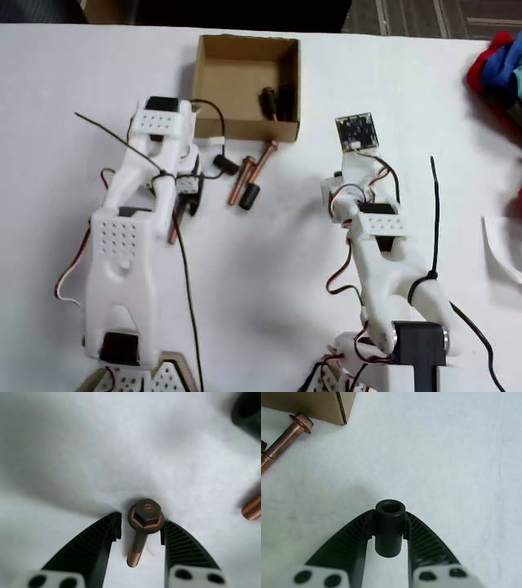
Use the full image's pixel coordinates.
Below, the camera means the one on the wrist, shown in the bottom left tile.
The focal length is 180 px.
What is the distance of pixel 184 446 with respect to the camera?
3.42 inches

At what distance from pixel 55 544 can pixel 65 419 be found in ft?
0.30

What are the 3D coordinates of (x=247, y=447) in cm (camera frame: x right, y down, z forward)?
(5.6, -2.0, 8.9)

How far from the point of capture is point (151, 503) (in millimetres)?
109

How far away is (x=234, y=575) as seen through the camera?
16.1 cm

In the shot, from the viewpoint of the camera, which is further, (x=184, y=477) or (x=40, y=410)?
(x=184, y=477)

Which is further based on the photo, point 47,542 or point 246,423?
point 47,542

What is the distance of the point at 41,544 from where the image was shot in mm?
135

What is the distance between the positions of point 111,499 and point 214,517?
0.07 m

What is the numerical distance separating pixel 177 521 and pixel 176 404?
72mm

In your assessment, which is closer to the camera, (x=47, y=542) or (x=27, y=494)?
(x=27, y=494)

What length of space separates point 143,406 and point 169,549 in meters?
0.07

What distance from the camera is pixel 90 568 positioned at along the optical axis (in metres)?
0.08

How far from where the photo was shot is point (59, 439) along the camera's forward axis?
86 millimetres

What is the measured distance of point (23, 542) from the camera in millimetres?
134

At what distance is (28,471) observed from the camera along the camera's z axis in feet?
0.32

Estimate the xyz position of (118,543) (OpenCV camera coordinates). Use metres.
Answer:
(-0.009, 0.039, 0.135)
